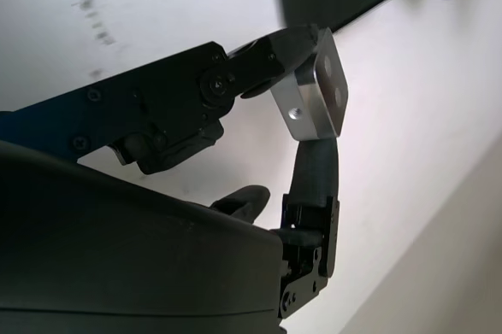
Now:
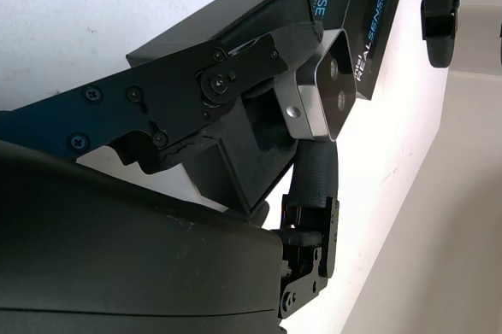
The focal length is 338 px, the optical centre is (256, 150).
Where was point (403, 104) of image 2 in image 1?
[480, 59]
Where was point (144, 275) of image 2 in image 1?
on the gripper
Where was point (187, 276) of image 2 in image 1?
on the gripper
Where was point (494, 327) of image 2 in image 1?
out of view
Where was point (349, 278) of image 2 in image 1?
[391, 231]
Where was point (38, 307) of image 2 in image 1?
on the gripper
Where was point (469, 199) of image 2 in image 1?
out of view
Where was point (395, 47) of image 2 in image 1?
out of view
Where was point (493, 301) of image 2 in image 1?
out of view
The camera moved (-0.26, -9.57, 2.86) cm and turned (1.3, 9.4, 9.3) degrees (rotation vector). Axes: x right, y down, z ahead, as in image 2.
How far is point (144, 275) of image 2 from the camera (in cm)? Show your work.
Same point in image 1: it moves with the camera, so can't triangulate
Depth by eye ≈ 6.2 cm
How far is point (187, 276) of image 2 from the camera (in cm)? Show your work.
Same point in image 1: it moves with the camera, so can't triangulate
Depth by eye ≈ 7.0 cm
